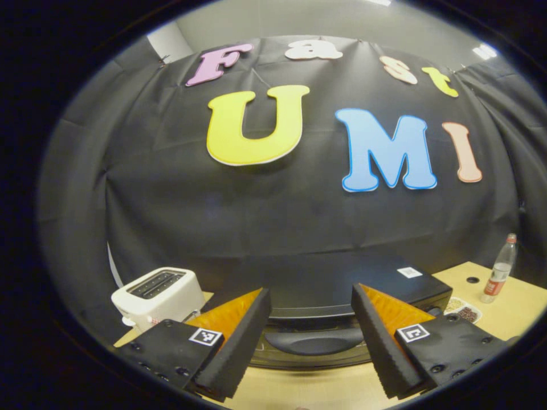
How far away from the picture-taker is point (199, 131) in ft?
1.731

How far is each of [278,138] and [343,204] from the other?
0.928 ft

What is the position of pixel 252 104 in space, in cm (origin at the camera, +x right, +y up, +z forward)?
(-8.8, 38.3, 53.0)

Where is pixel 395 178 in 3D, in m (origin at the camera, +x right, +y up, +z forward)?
(0.364, 0.096, 0.459)

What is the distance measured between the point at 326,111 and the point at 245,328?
61.4 centimetres

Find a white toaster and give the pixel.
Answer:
(156, 291)

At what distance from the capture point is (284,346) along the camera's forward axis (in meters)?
0.137

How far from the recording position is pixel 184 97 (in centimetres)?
56.6

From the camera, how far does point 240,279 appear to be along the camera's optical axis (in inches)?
11.18

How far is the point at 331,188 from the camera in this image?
1.571ft

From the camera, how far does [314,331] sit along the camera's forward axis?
15.7 cm

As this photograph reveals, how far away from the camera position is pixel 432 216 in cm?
43.6

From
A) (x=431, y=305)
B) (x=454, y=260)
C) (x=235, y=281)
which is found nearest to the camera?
(x=431, y=305)

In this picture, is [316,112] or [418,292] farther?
[316,112]

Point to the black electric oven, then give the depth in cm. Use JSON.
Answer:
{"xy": [340, 279], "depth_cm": 24.7}

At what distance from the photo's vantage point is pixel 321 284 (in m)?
0.242

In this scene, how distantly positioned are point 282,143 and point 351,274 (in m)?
0.413

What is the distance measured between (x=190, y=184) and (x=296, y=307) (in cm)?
47.6

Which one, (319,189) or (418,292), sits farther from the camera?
(319,189)
